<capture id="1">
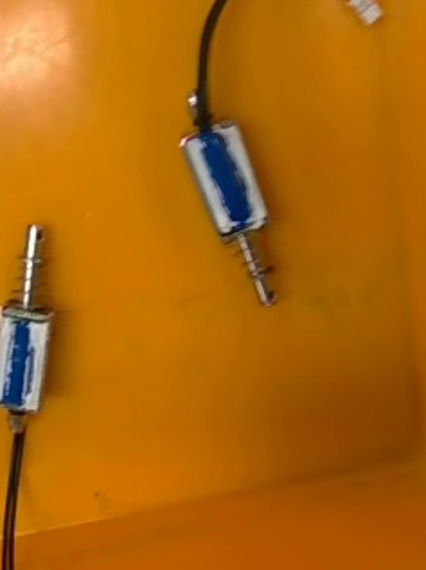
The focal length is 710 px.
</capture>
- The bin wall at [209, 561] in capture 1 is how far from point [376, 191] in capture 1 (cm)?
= 12.0
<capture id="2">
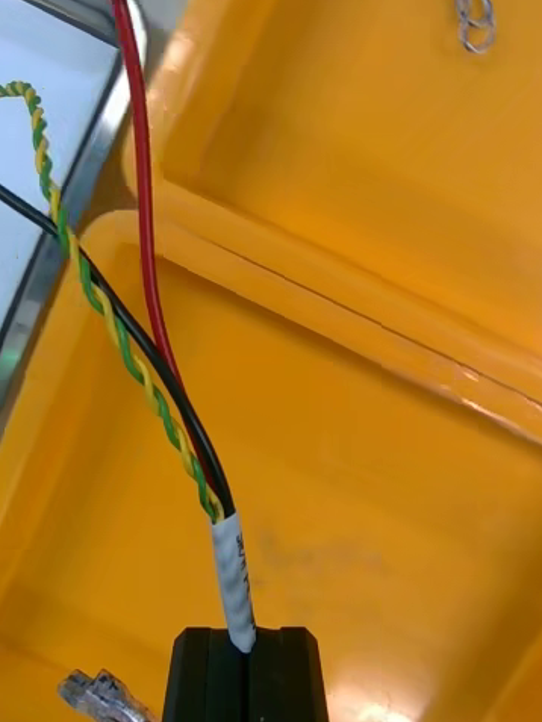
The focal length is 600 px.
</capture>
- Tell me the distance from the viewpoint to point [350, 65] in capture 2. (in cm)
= 30.4
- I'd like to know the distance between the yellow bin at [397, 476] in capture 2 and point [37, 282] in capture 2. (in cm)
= 22.8
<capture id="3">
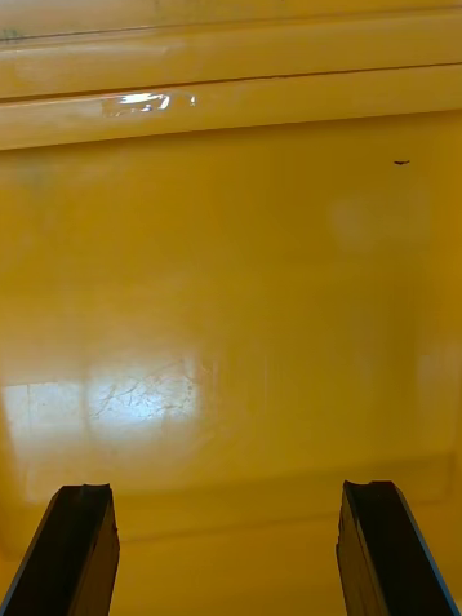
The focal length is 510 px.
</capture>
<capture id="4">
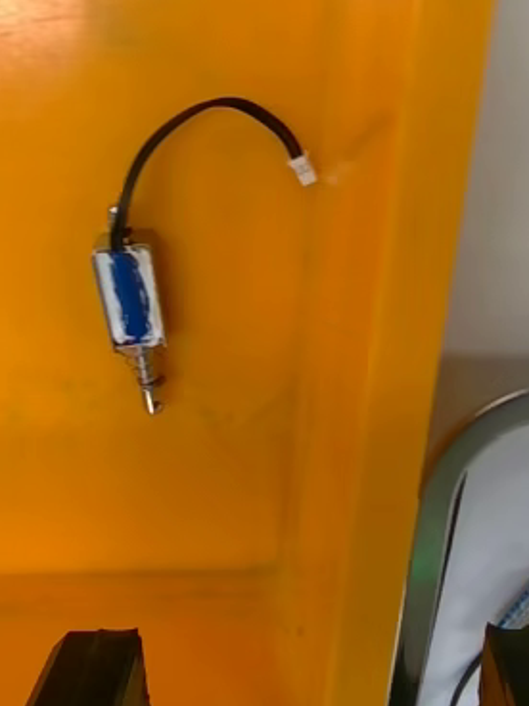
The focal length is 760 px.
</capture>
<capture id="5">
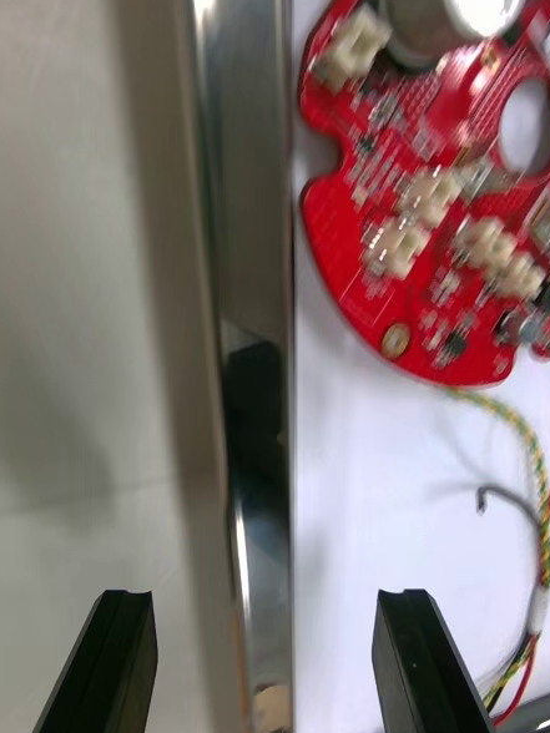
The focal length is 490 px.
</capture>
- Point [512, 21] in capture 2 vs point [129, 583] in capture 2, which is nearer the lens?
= point [512, 21] in capture 2
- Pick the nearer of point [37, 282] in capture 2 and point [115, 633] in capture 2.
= point [37, 282] in capture 2
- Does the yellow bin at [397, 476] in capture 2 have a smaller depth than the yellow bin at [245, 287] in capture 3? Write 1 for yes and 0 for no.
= 0
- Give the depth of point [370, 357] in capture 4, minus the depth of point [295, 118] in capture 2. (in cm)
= -15.1
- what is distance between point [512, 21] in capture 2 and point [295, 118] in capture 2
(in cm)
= 11.6
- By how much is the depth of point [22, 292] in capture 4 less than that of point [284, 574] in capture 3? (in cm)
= 11.7
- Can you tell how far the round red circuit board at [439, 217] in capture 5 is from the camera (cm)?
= 10.2
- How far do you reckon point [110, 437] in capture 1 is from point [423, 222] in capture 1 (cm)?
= 11.5
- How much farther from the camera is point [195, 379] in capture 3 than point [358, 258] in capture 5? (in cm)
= 19.4
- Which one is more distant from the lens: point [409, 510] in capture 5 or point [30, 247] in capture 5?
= point [409, 510] in capture 5
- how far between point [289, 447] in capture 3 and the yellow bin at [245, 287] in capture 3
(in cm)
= 11.6
